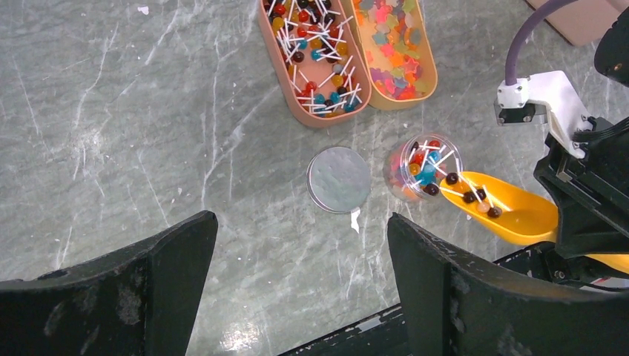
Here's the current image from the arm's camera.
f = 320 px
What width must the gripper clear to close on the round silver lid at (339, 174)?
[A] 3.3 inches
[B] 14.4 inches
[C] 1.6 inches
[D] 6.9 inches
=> A
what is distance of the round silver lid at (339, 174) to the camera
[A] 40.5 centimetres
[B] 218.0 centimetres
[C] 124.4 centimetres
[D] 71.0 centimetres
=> A
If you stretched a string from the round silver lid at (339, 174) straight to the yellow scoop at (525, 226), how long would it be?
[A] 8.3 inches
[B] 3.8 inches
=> A
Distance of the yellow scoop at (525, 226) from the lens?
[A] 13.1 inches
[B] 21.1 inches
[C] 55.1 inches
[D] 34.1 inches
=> A
